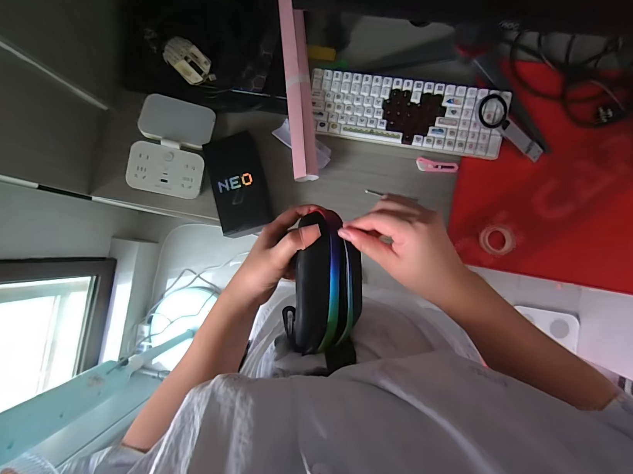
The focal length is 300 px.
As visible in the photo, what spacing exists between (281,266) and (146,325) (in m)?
1.245

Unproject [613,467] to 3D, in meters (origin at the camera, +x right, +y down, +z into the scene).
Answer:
(0.182, 0.141, 0.183)

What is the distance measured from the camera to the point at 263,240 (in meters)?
0.348

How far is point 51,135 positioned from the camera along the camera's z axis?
0.545 m

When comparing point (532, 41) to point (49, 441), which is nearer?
point (532, 41)

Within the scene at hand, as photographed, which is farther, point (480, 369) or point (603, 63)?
point (603, 63)

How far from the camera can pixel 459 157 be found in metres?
0.558

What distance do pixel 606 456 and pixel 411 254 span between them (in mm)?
178

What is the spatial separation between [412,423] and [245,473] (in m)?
0.108

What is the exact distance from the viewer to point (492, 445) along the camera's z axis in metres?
0.182

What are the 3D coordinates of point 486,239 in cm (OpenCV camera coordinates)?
(30.7, 0.4, 54.1)

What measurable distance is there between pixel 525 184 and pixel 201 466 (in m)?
0.627

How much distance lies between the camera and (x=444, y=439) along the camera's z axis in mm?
186

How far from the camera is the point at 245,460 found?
7.03 inches

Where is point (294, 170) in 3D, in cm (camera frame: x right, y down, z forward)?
(-4.0, -12.2, 54.7)

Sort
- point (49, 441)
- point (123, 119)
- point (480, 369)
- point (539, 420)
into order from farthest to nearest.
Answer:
point (49, 441) > point (123, 119) > point (480, 369) > point (539, 420)

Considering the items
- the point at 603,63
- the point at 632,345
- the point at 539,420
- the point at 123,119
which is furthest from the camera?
the point at 632,345

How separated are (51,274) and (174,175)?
0.898 meters

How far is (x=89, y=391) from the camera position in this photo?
2.506 feet

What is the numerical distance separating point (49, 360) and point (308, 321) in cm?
129.8

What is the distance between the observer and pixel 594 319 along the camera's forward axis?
113.3cm

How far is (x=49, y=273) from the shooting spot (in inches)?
42.48

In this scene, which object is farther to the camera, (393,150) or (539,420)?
(393,150)
